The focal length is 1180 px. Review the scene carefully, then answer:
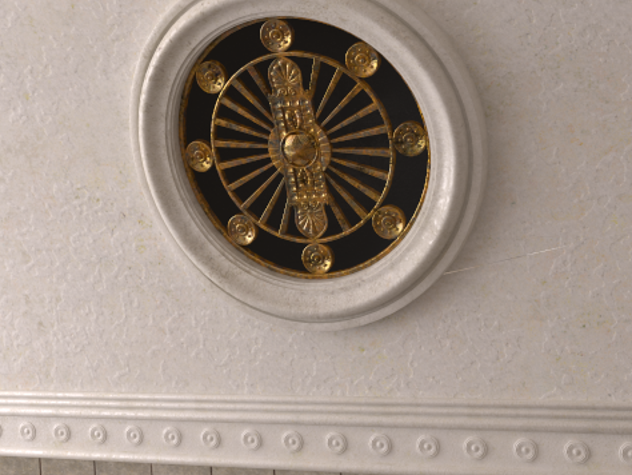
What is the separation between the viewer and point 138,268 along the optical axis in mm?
4266

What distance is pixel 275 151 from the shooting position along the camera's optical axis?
3.90m

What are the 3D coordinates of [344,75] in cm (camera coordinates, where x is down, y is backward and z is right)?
(-58, -426, 10)

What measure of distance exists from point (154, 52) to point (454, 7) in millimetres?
998

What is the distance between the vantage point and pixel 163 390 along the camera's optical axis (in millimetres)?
4314

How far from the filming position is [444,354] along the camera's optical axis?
3.90 metres

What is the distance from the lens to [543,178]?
144 inches

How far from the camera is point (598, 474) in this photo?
3.73 m

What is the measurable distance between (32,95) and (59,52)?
22 centimetres

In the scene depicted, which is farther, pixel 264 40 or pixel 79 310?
pixel 79 310

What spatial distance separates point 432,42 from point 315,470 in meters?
1.52

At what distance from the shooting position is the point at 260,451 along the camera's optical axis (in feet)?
13.7

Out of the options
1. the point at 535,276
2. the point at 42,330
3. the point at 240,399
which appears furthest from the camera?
the point at 42,330

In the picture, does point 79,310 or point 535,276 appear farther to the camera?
point 79,310

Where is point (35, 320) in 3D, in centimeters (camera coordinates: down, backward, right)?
(32, -448, -108)

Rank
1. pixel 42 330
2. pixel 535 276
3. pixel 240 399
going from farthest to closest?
pixel 42 330 → pixel 240 399 → pixel 535 276

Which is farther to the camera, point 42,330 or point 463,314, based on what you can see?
point 42,330

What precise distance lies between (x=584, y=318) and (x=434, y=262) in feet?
1.61

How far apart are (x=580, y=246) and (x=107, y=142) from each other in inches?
65.2

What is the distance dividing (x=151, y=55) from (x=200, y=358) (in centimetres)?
110

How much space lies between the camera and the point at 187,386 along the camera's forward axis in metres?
4.27

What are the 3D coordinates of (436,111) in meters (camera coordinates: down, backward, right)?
(-0.38, -3.62, 0.36)

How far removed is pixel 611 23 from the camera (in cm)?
342
